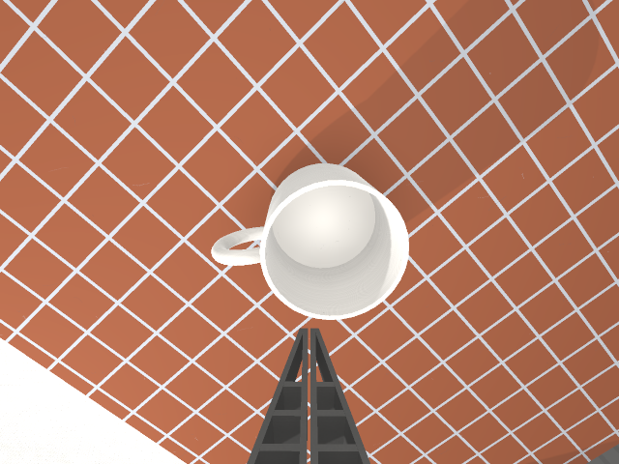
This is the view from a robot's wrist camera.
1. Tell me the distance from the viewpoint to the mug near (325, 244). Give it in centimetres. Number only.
28.6
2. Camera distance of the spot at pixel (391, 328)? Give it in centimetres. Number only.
32.0
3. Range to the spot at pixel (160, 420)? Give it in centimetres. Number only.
33.9
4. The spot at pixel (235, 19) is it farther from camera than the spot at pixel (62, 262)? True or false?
false
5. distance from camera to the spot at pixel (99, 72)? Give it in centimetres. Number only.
24.2
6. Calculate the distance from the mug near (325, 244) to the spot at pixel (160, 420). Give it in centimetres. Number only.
24.4
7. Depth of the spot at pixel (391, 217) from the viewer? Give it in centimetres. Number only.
22.4
